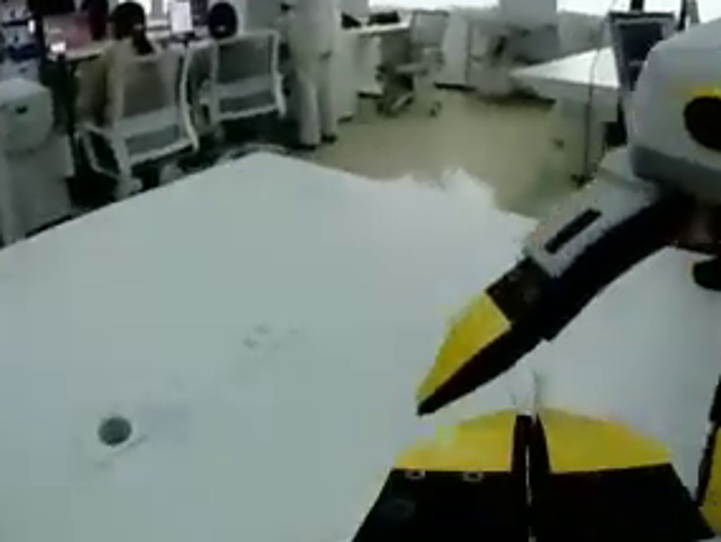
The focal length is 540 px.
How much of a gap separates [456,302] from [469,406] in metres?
0.19

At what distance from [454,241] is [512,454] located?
0.74 m

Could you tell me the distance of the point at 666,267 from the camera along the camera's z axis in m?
0.68

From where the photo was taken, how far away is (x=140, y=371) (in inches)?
23.29

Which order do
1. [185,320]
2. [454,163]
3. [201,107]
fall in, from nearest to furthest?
1. [185,320]
2. [201,107]
3. [454,163]

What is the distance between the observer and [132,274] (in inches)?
30.83

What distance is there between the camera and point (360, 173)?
3.38m

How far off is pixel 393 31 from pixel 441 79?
2.396 feet

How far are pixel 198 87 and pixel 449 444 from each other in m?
3.25

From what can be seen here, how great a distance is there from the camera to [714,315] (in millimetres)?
565

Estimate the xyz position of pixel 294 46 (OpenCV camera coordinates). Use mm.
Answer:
(-516, -1494, 3485)

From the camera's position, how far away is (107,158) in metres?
2.54

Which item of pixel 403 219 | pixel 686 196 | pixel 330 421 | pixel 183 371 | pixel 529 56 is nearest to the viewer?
pixel 686 196

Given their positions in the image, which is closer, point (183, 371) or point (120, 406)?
point (120, 406)

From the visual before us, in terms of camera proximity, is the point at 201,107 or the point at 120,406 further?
the point at 201,107

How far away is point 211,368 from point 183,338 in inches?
2.96

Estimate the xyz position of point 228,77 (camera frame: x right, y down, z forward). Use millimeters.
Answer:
(-850, -1106, 3064)

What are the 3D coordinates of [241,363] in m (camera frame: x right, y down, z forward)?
(-0.139, 0.107, 0.600)

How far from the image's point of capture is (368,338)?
2.063 feet

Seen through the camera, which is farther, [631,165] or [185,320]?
[185,320]

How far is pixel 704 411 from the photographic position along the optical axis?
17.31 inches

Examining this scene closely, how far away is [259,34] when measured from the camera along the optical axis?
301.4cm

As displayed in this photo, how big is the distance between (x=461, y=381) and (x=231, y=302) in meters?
0.56
